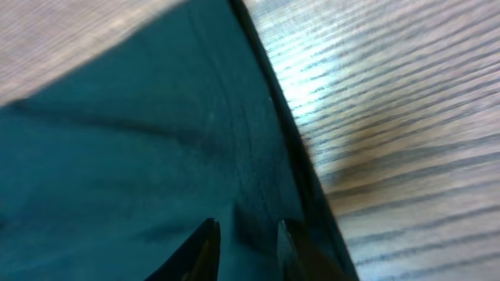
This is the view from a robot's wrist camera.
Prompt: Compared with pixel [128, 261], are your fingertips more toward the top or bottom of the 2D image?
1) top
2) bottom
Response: 1

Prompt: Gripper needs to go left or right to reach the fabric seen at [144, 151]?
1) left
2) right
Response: 1

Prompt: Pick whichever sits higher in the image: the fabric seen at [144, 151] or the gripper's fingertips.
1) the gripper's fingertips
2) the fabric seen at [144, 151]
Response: 2

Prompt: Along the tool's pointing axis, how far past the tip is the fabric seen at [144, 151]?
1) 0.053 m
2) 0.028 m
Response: 1

